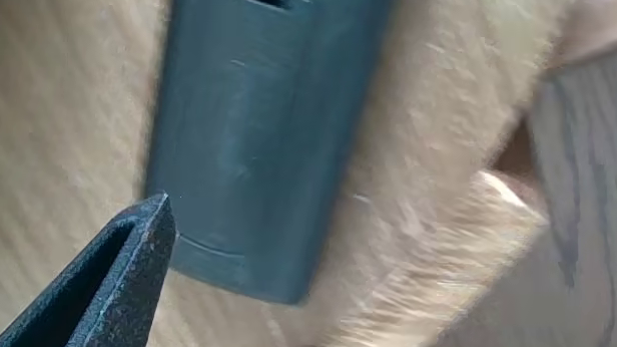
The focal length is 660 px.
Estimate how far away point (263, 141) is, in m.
0.151
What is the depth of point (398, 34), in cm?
15.8
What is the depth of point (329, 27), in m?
0.139
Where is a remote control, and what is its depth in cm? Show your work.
Location: (261, 76)
Endpoints: (167, 38), (364, 95)
Size in the image = sqrt((364 - 167)^2 + (95 - 38)^2) = 205 px
Real size ≈ 4.6 cm
Depth = focal length * real size / size in the image = 660 * 4.6 / 205 = 14.8 cm
